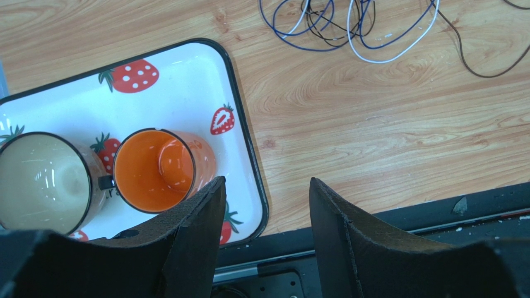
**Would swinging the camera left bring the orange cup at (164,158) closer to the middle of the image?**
Yes.

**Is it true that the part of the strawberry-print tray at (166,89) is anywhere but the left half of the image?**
No.

